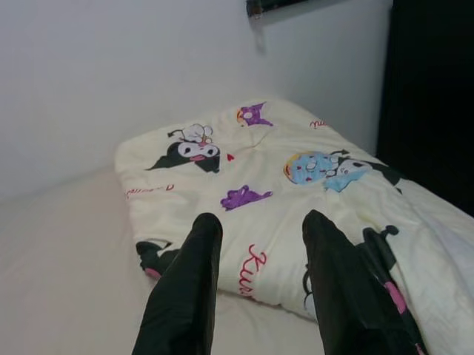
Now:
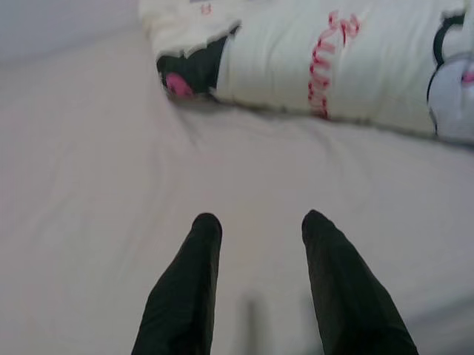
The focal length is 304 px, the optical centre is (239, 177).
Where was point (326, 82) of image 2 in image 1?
[250, 289]
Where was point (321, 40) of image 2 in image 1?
[244, 263]
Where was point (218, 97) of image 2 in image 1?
hidden
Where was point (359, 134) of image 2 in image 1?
[273, 315]
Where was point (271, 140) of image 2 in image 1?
[219, 317]
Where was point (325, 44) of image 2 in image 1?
[247, 268]
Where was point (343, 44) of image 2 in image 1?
[257, 269]
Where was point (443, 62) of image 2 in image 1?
[309, 292]
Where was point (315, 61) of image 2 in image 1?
[242, 277]
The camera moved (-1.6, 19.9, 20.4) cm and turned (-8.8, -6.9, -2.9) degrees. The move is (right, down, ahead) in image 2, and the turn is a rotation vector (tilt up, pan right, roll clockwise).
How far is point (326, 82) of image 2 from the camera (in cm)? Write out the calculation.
Match in image 1: (250, 289)
Lens distortion: small
Corrected for the turn = (250, 289) rotated by (8.8, 6.9, 2.9) degrees = (281, 241)
Parallax in y = 241 - 82 = 159 px
Pixels from centre = 241 - 177 = 64 px
Depth = (focal length * move down - pixels from centre * move ahead) / parallax = (304 * 19.9 - 64 * 20.4) / 159 = (6049.6 - 1305.6) / 159 = 4744 / 159 = 29.8 cm
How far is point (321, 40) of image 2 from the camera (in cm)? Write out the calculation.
Match in image 1: (244, 263)
Lens distortion: small
Corrected for the turn = (244, 263) rotated by (8.8, 6.9, 2.9) degrees = (277, 216)
Parallax in y = 216 - 40 = 176 px
Pixels from centre = 216 - 177 = 39 px
Depth = (focal length * move down - pixels from centre * move ahead) / parallax = (304 * 19.9 - 39 * 20.4) / 176 = (6049.6 - 795.6) / 176 = 5254 / 176 = 29.9 cm
